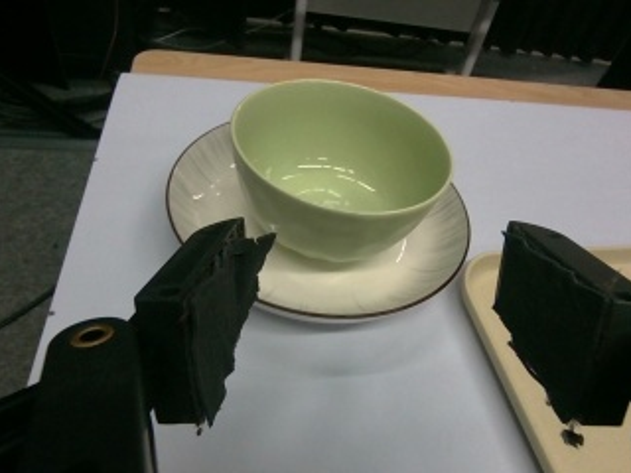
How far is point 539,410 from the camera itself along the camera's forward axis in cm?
21.2

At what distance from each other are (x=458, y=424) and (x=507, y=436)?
25 mm

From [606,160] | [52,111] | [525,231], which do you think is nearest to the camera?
[525,231]

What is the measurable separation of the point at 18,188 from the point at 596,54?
8.968 ft

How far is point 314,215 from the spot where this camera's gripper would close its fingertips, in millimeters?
88

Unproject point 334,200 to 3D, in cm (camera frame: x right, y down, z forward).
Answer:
(1.3, -2.5, 29.2)

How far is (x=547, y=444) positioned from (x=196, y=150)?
0.819 ft

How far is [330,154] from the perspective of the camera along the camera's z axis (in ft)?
0.947

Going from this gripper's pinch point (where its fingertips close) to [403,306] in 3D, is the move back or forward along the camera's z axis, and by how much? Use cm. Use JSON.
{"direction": "forward", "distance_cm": 10.2}

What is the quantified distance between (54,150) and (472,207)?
126.9cm

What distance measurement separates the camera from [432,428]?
0.201 m

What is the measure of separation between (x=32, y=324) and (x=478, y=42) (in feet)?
5.781

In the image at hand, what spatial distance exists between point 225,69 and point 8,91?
1002 mm

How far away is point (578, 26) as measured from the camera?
2139 mm

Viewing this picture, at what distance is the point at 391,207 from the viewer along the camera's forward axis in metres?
0.275

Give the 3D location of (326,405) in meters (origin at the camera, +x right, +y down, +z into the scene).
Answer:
(0.005, 0.080, 0.202)

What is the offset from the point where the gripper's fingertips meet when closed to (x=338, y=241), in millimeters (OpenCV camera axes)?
(1, 7, 102)

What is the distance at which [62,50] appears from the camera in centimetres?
131.6

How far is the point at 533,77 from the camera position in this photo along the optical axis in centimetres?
209.3

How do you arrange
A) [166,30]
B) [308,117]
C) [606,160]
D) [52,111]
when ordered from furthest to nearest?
[166,30], [52,111], [606,160], [308,117]

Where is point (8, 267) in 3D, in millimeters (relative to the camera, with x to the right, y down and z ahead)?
(-668, 67, 960)

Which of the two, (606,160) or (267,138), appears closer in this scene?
(267,138)

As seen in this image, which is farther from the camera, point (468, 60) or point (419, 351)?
point (468, 60)

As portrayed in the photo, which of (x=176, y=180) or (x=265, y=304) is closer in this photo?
(x=265, y=304)

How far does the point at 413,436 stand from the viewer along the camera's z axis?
0.647 ft

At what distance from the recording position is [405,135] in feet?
0.872

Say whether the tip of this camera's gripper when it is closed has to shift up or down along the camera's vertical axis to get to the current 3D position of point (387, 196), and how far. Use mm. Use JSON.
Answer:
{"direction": "up", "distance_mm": 22}
